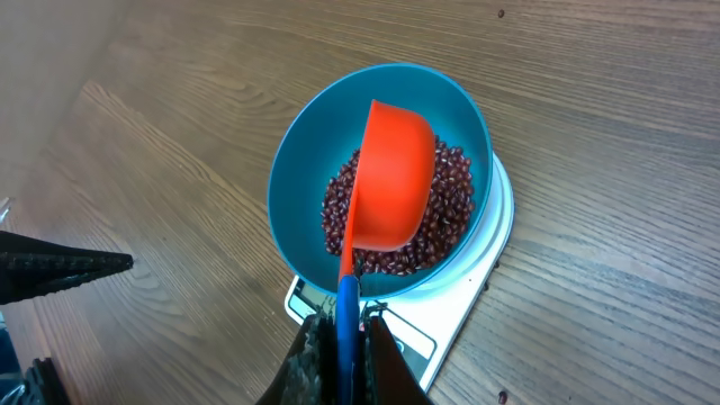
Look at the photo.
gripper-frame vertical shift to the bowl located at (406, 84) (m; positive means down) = -0.037
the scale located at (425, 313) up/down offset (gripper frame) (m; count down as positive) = 0.126
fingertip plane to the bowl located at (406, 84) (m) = 0.209
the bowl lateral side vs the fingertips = right
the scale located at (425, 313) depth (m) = 0.283
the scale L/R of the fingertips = right
